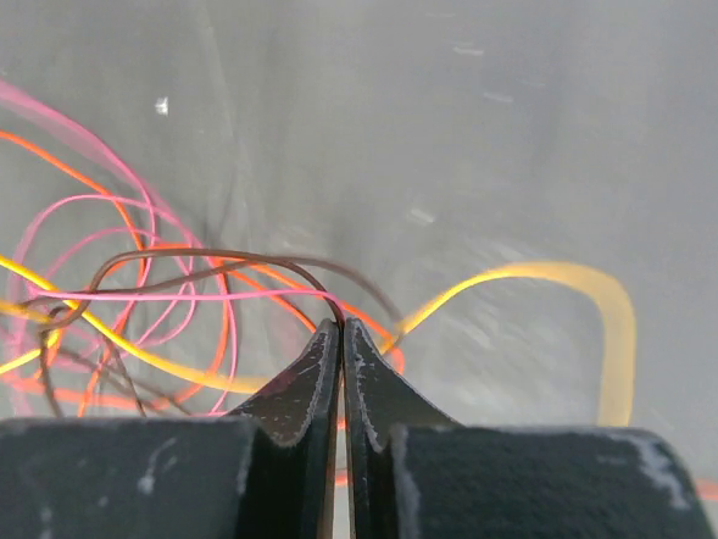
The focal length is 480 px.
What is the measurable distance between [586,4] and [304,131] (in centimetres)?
12.1

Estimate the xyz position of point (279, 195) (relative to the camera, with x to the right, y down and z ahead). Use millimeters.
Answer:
(-33, -31, 201)

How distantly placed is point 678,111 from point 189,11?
0.20m

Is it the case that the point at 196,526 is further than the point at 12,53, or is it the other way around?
the point at 12,53

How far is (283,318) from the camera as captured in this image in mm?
211

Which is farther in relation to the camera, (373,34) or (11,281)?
(11,281)

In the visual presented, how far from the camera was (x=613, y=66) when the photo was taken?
0.19m

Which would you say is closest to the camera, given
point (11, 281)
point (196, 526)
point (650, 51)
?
point (196, 526)

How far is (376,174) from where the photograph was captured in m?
0.20

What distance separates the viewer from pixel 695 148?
0.19 m

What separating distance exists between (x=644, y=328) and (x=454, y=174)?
0.352 feet

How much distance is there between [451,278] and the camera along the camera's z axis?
8.10 inches

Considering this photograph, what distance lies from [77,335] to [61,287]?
23 mm

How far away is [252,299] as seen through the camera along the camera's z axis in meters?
0.21

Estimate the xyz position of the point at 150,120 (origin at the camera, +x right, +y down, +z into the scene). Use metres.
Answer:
(-0.087, -0.062, 0.197)

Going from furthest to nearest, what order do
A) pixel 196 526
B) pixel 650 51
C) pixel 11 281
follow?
pixel 11 281 → pixel 650 51 → pixel 196 526

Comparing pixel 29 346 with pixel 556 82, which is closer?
pixel 556 82

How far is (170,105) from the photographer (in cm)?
19.5

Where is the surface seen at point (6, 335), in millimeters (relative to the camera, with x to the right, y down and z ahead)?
(-162, 31, 216)

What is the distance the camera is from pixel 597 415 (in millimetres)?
215

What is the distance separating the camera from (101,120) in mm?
197

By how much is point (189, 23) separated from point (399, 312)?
0.483 ft

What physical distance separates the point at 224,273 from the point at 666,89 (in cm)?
19.7
